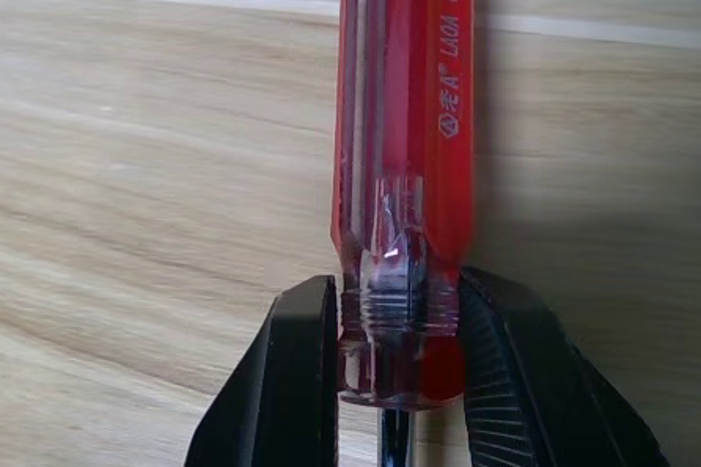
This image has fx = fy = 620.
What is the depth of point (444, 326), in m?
0.095
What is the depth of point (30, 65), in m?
0.154
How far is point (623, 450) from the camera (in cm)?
6.2
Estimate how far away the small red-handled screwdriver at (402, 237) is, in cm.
10.3
